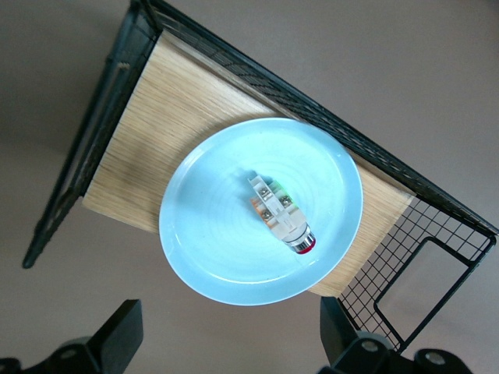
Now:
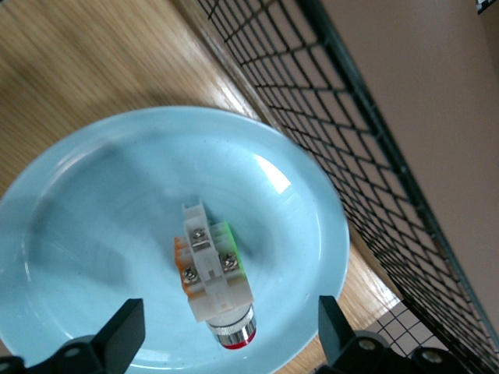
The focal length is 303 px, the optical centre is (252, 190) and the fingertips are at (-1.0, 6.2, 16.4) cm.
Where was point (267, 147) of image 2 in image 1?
[285, 128]
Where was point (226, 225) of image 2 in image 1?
[277, 182]
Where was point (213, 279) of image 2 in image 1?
[280, 213]
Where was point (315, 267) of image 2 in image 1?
[342, 191]
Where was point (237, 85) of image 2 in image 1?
[255, 98]
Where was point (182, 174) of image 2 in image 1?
[241, 161]
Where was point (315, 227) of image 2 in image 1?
[333, 166]
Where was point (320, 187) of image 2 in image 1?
[326, 140]
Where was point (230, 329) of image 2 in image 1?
[298, 241]
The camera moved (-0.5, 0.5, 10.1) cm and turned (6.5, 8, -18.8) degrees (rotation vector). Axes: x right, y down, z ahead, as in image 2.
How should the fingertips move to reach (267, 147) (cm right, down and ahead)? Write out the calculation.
In image 1: (285, 128)
Lens distortion: small
Without the rotation = (285, 128) rotated by (-6.5, -8, 18.8) degrees = (255, 170)
Parallax in y = 170 − 147 = 23 px
Pixels from centre = 170 − 190 = -20 px
Depth = (focal length × move down − pixels from centre × move ahead) ÷ parallax = (303 × 0.5 − (-20) × 10.1) ÷ 23 = (151.5 − (-202)) ÷ 23 = 353.5 ÷ 23 = 15.4 cm
Right of the camera = (x − centre x) × depth ÷ focal length = (267 − 252) × 15.4 ÷ 303 = 0.8 cm
Down from the camera = (y − centre y) × depth ÷ focal length = (147 − 190) × 15.4 ÷ 303 = -2.2 cm
Offset = (right, down, depth) − fingertips = (0.8, -2.2, 15.4) − (-1.0, 6.2, 16.4) = (1.8, -8.4, -1.0) cm
Is that point where the fingertips would close? no
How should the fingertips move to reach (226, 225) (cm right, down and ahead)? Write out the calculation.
In image 1: (277, 182)
Lens distortion: small
Without the rotation = (277, 182) rotated by (-6.5, -8, 18.8) degrees = (231, 217)
Parallax in y = 217 − 225 = -8 px, too small to triangulate
Depth by eye ≈ 16.7 cm
Right of the camera = (x − centre x) × depth ÷ focal length = (226 − 252) × 16.7 ÷ 303 = -1.4 cm
Down from the camera = (y − centre y) × depth ÷ focal length = (225 − 190) × 16.7 ÷ 303 = 1.9 cm
Offset = (right, down, depth) − fingertips = (-1.4, 1.9, 16.7) − (-1.0, 6.2, 16.4) = (-0.4, -4.3, 0.3) cm
Is that point where the fingertips would close? no
